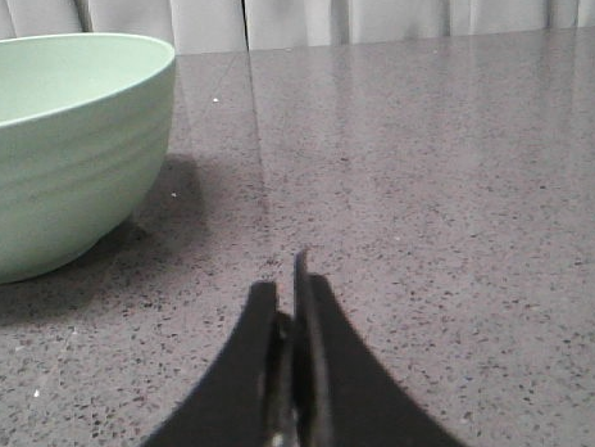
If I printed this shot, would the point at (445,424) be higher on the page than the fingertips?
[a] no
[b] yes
a
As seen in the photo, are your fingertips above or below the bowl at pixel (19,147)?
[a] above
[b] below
b
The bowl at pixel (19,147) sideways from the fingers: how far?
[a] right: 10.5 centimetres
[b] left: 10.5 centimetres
b
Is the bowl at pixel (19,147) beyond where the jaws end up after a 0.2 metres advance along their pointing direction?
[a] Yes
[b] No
b
